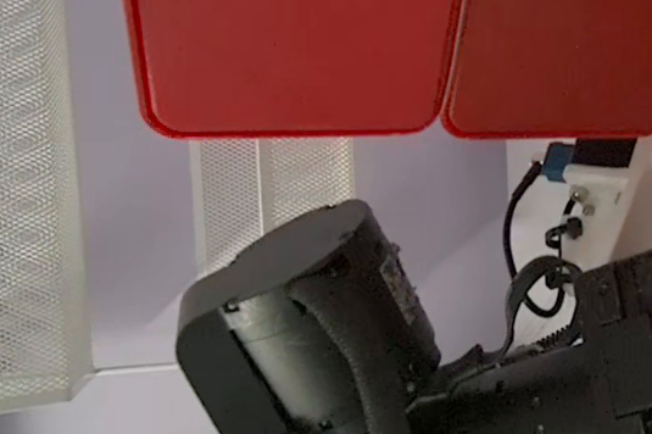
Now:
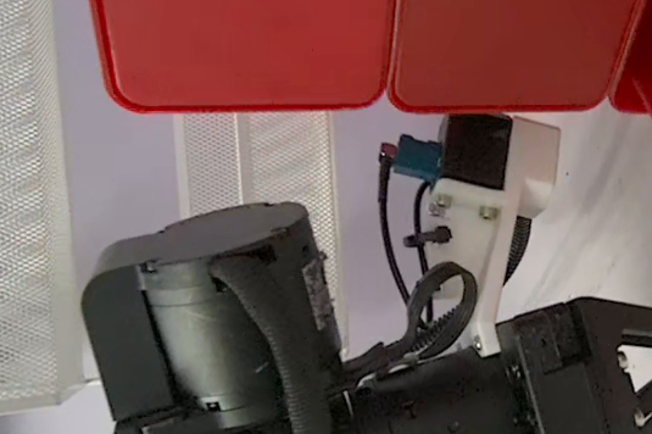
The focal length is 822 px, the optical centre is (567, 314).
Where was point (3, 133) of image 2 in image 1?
[8, 120]
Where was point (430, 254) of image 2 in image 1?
moved
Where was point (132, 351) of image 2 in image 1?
moved
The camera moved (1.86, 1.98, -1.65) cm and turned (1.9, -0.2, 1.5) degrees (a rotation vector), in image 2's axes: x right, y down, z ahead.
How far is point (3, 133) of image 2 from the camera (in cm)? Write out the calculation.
Same point in image 1: (8, 120)
Lens distortion: small, but non-square pixels can throw off triangulation
Depth by eye ≈ 52.0 cm
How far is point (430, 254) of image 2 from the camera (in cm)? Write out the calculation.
Same point in image 1: it moved, so can't triangulate
Depth by eye ≈ 34.8 cm
